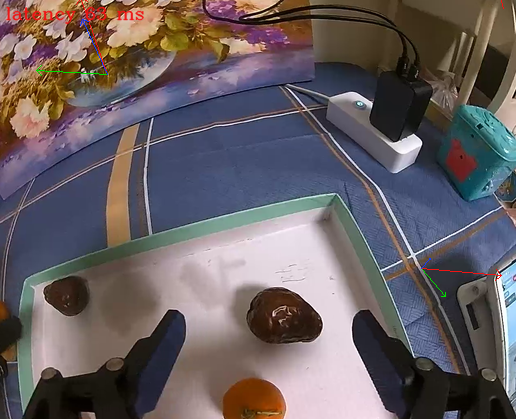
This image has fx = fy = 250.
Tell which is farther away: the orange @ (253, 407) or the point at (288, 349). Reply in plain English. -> Ranking the orange @ (253, 407) and the point at (288, 349) by depth, the farther comes out as the point at (288, 349).
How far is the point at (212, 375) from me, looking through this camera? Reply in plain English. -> From the viewpoint of this photo, the point at (212, 375) is 13.3 centimeters away.
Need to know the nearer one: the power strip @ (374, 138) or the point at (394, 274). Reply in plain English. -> In this photo, of the power strip @ (374, 138) and the point at (394, 274), the one closer to the camera is the point at (394, 274).
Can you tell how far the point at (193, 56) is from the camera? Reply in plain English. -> From the viewpoint of this photo, the point at (193, 56) is 29.0 centimeters away.
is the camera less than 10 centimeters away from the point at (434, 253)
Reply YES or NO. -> NO.
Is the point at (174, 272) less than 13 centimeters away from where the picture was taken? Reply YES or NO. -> NO.
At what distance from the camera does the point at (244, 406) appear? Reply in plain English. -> Along the camera's viewing axis, the point at (244, 406) is 9.8 centimeters out.
